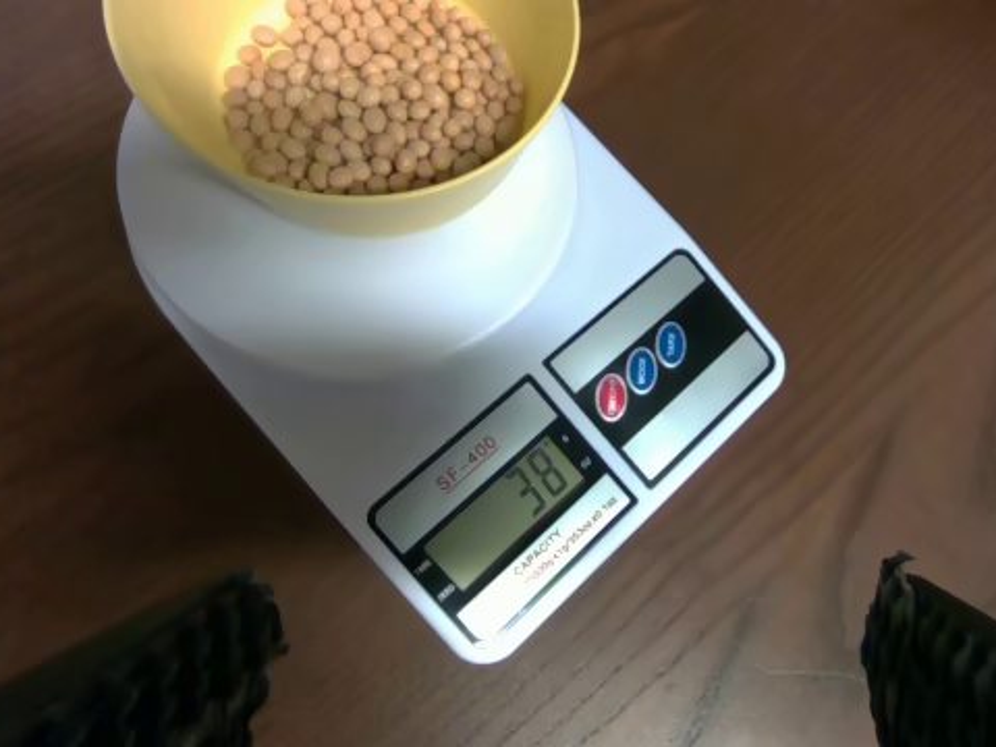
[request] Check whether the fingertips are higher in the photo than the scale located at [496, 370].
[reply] No
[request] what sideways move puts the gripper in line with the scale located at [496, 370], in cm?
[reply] 2.6 centimetres to the left
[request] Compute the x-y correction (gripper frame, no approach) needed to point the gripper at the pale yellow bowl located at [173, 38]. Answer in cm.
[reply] 11.0 centimetres to the left and 7.5 centimetres up
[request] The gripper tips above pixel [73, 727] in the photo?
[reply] Yes
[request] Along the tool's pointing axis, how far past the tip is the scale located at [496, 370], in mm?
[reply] Around 125 millimetres
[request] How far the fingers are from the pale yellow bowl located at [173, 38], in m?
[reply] Around 0.187 metres
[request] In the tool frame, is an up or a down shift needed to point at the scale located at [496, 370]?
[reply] Down
